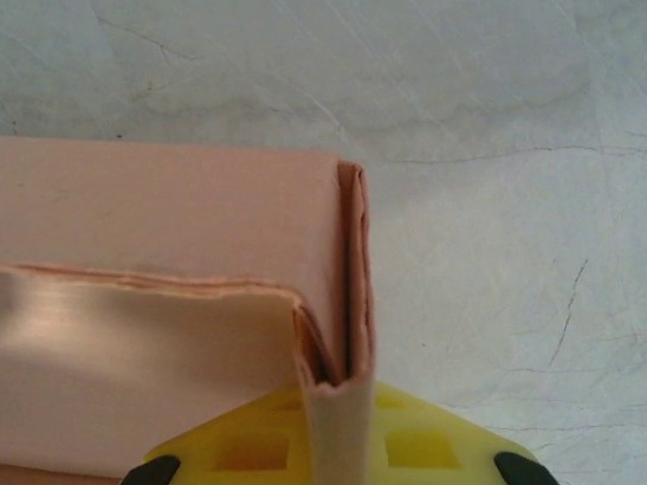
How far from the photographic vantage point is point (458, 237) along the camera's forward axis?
6.58 inches

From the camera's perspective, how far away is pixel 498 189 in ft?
0.545

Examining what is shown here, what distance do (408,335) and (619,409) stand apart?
11.2cm

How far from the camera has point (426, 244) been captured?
165 millimetres

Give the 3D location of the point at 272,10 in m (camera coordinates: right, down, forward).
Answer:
(-0.015, -0.069, 0.136)

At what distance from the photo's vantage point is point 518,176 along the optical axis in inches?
6.56

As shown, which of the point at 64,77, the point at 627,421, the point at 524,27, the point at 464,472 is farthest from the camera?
the point at 627,421

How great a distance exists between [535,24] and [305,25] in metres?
0.080

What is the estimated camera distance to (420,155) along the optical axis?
15.7 centimetres

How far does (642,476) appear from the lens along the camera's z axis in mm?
218

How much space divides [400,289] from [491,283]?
0.120ft

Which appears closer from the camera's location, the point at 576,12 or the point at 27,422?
the point at 27,422

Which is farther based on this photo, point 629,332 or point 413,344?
point 629,332

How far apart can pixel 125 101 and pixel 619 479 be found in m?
0.259

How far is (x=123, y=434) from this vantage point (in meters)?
0.138

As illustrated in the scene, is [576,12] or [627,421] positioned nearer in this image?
[576,12]

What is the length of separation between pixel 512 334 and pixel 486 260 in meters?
0.034

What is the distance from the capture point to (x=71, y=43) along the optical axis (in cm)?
12.7

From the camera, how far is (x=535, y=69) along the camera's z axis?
0.158 metres

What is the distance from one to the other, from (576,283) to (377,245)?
8.6cm

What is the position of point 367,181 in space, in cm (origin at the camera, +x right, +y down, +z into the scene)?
(1.5, -2.0, 15.5)

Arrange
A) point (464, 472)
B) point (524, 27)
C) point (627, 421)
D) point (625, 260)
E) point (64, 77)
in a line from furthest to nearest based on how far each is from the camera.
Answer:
point (627, 421) > point (625, 260) > point (524, 27) > point (64, 77) > point (464, 472)

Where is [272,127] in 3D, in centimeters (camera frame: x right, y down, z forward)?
(-1.6, -3.6, 14.4)
